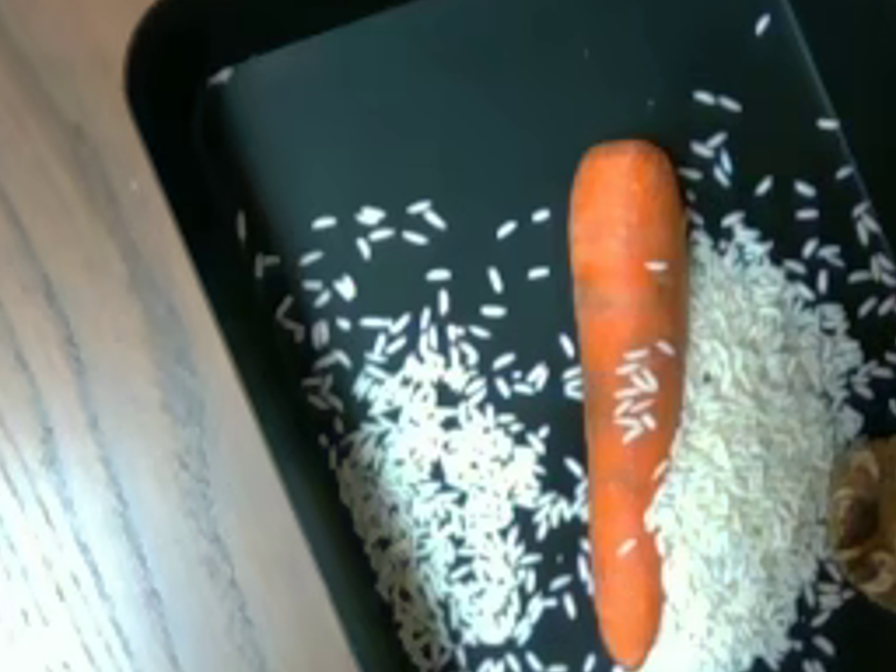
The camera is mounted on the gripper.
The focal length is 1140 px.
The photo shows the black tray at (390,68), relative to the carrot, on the left.
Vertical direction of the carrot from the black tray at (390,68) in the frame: down
